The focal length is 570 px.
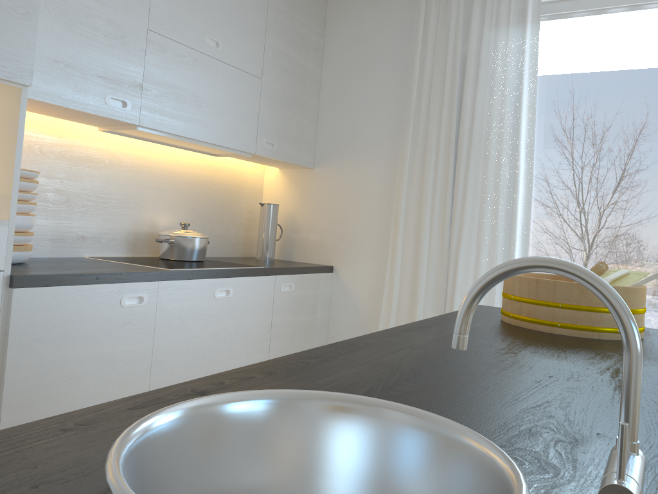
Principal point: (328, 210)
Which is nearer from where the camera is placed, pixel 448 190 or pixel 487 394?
pixel 487 394

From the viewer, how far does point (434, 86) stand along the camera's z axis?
10.4ft

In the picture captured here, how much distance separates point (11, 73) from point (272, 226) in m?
1.95

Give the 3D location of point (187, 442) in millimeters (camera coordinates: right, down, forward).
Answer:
(-165, 270, 664)

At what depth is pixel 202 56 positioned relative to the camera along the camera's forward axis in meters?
2.73

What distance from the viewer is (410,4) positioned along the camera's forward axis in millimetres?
3358

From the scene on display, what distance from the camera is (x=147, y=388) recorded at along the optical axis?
7.48 ft

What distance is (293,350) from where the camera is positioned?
318cm

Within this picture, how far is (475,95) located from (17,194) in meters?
2.23

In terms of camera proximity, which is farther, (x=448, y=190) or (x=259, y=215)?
(x=259, y=215)

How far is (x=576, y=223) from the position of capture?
9.52ft

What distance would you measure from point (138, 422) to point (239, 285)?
216 cm

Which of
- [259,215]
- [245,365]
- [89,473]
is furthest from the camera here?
[259,215]

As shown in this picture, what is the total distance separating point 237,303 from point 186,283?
14.5 inches

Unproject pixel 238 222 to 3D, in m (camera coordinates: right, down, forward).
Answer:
(-0.57, 0.07, 3.62)

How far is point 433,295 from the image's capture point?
10.1ft

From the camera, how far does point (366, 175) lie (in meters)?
3.43

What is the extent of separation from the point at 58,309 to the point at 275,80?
1.80 meters

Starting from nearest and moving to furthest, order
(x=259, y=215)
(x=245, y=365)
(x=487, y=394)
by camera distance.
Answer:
(x=487, y=394) < (x=245, y=365) < (x=259, y=215)

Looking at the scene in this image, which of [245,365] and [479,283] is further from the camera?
[245,365]

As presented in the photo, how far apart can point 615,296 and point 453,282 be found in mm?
2604

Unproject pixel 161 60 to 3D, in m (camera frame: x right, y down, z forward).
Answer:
(-0.74, -0.67, 2.51)

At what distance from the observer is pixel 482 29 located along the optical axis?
10.00ft
